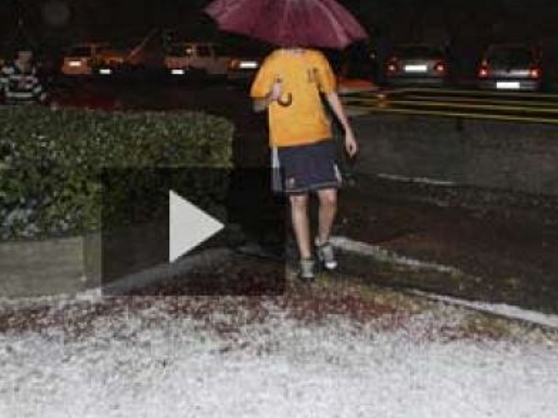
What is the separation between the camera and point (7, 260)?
23.0 ft

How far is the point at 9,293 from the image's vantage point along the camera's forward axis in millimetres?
7015

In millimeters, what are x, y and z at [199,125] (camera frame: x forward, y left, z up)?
(8293, 661, 695)

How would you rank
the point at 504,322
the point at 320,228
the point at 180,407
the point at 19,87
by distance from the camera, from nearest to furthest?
the point at 180,407 → the point at 504,322 → the point at 320,228 → the point at 19,87

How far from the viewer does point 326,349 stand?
6027mm

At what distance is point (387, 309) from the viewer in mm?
6798

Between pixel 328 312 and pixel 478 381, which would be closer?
pixel 478 381

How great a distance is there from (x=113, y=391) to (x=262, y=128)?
13.4 meters

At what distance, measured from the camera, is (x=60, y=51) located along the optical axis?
40040 mm

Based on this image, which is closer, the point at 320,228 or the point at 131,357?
the point at 131,357

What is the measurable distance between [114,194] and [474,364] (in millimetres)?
3078

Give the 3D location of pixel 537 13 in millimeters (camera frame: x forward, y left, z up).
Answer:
(43839, -11069, 8420)

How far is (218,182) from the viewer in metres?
8.45

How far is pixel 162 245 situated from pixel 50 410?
2.76 m

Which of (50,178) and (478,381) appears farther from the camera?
(50,178)

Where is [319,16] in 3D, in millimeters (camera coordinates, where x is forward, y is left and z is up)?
(7156, -287, 1378)

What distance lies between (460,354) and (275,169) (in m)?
2.23

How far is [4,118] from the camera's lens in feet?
27.0

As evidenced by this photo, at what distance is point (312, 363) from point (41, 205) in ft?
9.10

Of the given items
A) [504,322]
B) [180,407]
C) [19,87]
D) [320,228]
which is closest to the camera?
[180,407]

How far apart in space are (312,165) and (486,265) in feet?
6.38

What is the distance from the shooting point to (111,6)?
5783 cm

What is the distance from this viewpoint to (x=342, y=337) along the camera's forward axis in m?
6.23
